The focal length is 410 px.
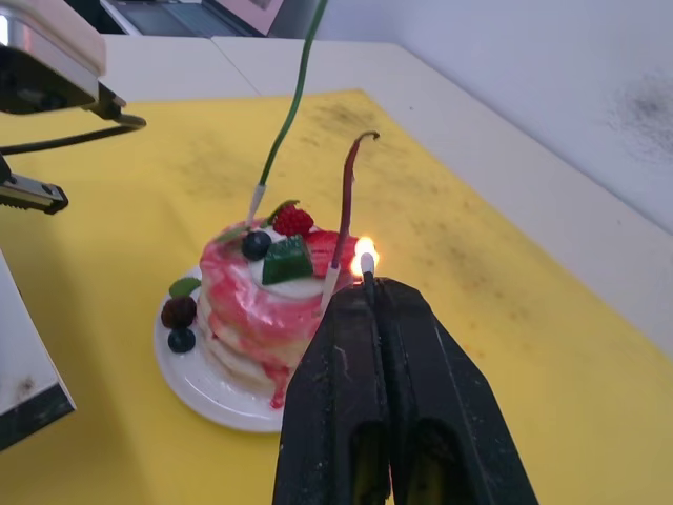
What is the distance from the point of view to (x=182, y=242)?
0.29 metres

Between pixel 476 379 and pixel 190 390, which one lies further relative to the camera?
pixel 190 390

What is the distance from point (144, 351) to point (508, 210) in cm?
39.6

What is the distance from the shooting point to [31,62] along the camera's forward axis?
0.427 ft

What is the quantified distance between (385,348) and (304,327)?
0.12m

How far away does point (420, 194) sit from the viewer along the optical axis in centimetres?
41.3

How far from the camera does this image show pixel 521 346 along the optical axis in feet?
0.98

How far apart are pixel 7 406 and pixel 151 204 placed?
0.19 m

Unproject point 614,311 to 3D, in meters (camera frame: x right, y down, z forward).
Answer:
(0.245, 0.054, 0.355)

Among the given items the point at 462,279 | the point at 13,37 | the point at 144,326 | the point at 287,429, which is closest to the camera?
the point at 287,429

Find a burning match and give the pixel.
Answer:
(364, 263)

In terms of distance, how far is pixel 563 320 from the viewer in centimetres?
33.0

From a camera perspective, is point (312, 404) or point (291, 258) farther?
point (291, 258)

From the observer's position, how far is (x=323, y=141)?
0.44 m

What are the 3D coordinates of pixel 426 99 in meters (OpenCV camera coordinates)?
(0.142, -0.237, 0.639)

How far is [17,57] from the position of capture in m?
0.13

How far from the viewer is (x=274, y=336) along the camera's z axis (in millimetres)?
182

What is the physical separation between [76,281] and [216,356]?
108 millimetres

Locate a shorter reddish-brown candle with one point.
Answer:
(345, 200)
